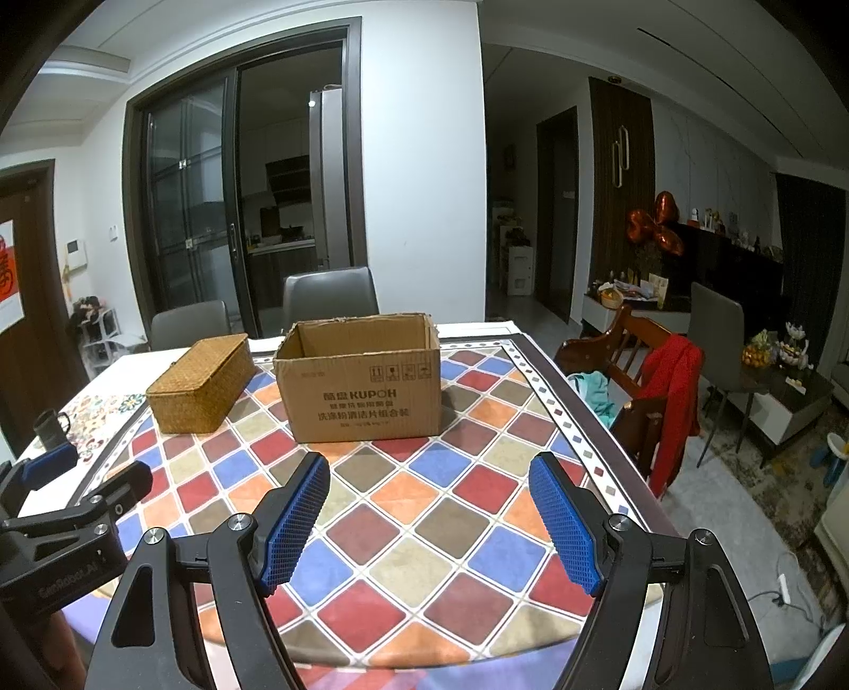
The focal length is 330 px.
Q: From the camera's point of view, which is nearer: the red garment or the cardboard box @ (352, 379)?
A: The cardboard box is closest.
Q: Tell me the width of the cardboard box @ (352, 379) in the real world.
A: I'd estimate 22.7cm.
